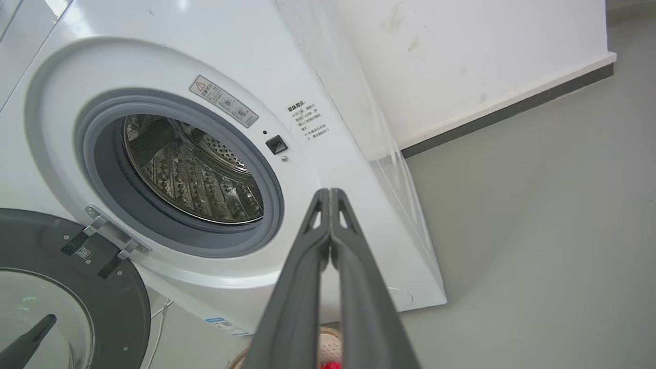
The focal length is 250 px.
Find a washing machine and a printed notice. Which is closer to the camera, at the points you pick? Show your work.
Washing machine: pixel (190, 113), depth ~ 32.2 cm
Printed notice: pixel (304, 110), depth ~ 28.6 cm
Depths: 28.6 < 32.2
Answer: printed notice
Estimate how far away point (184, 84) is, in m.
0.300
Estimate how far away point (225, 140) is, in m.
0.341
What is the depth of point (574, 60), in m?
0.715
